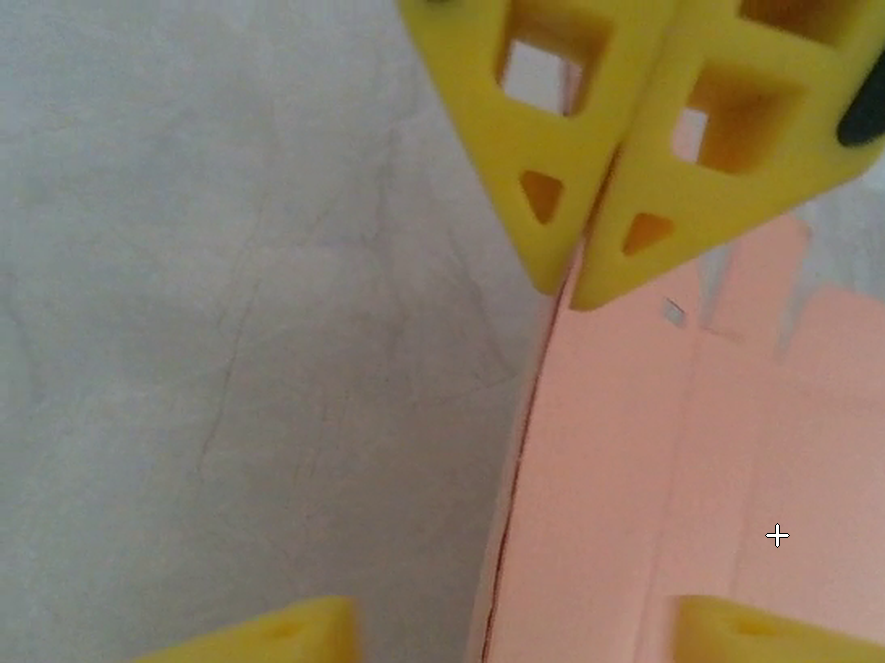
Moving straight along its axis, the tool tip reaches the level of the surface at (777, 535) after 141 millimeters.
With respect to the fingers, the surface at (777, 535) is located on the right.
